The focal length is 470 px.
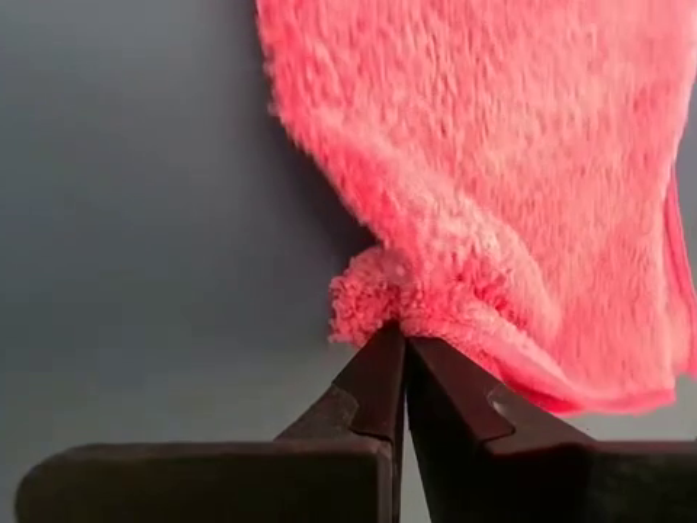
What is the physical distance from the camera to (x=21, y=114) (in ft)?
0.24

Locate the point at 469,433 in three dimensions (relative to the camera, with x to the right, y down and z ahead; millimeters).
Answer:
(16, 22, 60)

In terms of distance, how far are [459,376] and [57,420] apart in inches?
2.90

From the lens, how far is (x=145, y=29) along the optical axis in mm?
79

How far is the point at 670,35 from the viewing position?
0.15 metres

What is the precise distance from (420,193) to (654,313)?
0.11m

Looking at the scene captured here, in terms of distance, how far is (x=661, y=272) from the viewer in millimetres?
167

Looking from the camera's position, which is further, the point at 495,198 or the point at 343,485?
the point at 495,198

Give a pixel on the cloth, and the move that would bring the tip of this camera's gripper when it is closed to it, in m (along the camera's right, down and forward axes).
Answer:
(500,146), offset (0.030, -0.052, 0.021)

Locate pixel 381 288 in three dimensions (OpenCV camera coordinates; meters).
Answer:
(0.008, 0.007, 0.115)

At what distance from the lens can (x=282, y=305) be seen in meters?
0.11

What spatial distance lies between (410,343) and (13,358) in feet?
0.23

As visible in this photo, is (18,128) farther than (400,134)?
No

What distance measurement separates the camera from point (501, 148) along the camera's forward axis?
0.426 feet

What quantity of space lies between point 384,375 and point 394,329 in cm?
2.6

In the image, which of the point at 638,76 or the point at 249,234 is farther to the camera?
the point at 638,76

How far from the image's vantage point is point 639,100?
0.15 meters

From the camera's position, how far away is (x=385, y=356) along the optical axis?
8.6cm
